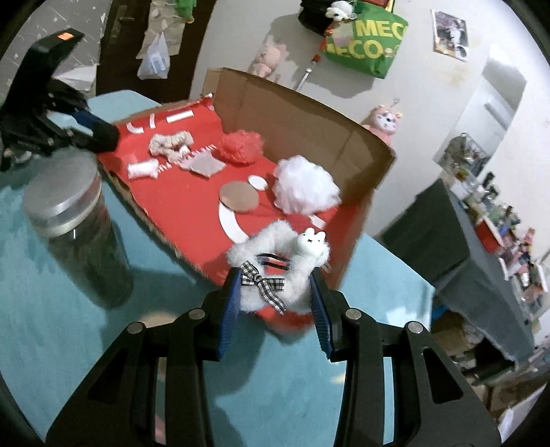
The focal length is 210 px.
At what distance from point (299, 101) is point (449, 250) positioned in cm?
65.0

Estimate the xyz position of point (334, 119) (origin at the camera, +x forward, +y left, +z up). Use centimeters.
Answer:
(29.2, -9.5, 15.3)

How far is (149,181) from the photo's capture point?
253 millimetres

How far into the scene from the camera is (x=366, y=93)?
89.0cm

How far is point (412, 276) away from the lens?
1.012ft

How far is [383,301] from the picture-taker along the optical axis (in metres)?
0.252

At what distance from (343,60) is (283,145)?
0.779 m

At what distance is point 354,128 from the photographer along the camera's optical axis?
284mm

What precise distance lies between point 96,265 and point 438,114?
1274mm

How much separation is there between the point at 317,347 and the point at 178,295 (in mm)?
146

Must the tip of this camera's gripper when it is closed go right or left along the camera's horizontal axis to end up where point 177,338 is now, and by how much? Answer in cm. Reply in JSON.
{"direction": "left", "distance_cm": 3.4}

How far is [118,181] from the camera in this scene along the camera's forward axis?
198mm

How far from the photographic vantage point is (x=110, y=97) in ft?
1.372

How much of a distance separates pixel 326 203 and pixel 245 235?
119 mm

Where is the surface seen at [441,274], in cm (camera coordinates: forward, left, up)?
(49.0, -52.4, -17.2)

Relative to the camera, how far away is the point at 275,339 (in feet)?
0.589

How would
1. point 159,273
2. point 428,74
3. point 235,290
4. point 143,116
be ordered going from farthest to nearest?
point 428,74, point 143,116, point 159,273, point 235,290

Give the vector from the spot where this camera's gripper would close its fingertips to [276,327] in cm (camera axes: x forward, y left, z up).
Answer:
(2.0, -0.2, -4.7)

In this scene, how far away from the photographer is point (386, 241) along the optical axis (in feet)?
3.795

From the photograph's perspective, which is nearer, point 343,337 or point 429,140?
point 343,337

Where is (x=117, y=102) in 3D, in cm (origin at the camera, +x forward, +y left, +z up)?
(40.4, 43.7, 32.5)

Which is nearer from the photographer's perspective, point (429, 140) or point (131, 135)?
point (131, 135)

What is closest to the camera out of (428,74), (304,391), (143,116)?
(304,391)

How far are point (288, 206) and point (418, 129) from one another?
40.08 inches

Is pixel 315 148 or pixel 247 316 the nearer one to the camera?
pixel 247 316

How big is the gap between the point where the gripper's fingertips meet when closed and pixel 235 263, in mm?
26

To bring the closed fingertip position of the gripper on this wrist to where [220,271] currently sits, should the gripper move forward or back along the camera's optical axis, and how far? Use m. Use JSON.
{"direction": "forward", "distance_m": 0.078}
